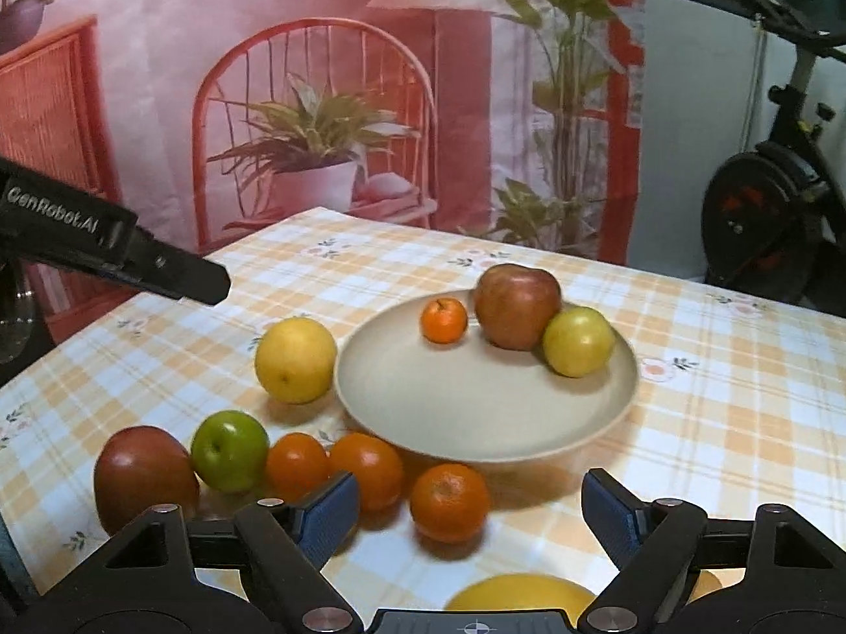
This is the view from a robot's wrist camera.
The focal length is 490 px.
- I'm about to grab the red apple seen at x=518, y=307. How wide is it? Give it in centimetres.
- around 6.0 centimetres
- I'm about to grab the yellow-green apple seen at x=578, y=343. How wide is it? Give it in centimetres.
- around 4.6 centimetres
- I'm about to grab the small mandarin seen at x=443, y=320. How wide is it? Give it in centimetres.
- around 3.6 centimetres
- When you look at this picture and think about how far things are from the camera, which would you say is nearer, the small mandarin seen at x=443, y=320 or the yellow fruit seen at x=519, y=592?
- the yellow fruit
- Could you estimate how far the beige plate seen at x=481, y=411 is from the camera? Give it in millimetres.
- around 302 millimetres
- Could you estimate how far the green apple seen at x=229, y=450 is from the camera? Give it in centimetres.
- around 22.4 centimetres
